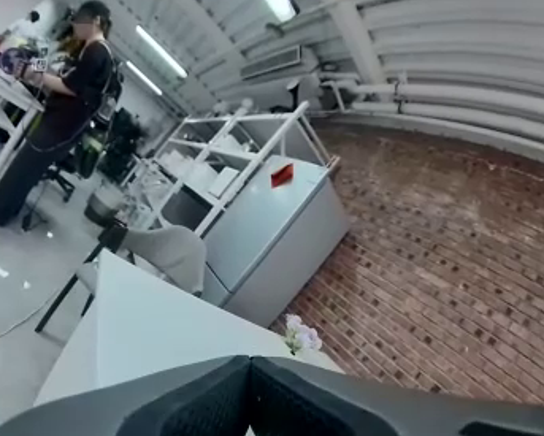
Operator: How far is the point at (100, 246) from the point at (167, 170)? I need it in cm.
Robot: Around 211.8cm
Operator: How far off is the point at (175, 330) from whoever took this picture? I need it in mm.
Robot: Around 408mm
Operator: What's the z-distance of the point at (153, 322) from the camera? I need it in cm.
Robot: Around 37.4cm
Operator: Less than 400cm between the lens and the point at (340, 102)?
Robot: Yes
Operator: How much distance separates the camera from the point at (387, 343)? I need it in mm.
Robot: Around 1183mm
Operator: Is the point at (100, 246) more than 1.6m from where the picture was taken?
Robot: No
